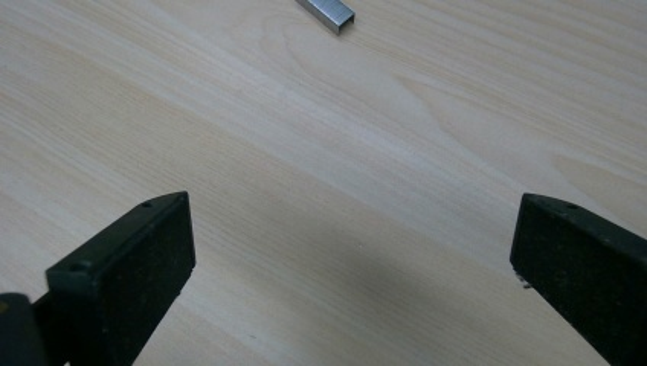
How far apart are the surface at column 217, row 264 and the surface at column 389, row 101 in real space, point to point (m)? Just the number.
=> 0.118
So how far away from us is the surface at column 135, row 159 in this picture (m)? Just the number.
=> 0.169
Next, the distance between the surface at column 135, row 159 and the surface at column 99, row 147. I need it in m. Just the number.
=> 0.021
If I'm looking through this camera, how far away is the surface at column 131, row 321 (m)? Just the number.
=> 0.065
How far back from the lens is the surface at column 99, row 147 (m)? Just the number.
=> 0.171
